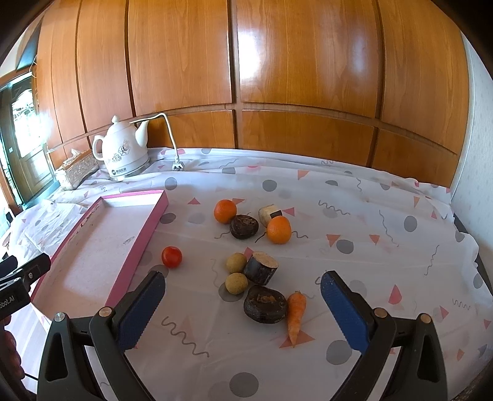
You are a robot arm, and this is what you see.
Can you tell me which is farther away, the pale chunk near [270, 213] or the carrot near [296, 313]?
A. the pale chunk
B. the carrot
A
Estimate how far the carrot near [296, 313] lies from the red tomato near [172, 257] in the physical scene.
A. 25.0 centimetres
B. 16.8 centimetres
B
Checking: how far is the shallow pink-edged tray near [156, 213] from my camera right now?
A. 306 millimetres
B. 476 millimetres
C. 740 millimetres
A
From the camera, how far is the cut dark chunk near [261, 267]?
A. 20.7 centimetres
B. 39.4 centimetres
A
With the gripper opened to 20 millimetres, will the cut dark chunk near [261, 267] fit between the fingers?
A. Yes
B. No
B
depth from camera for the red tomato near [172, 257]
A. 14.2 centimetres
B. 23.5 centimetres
B
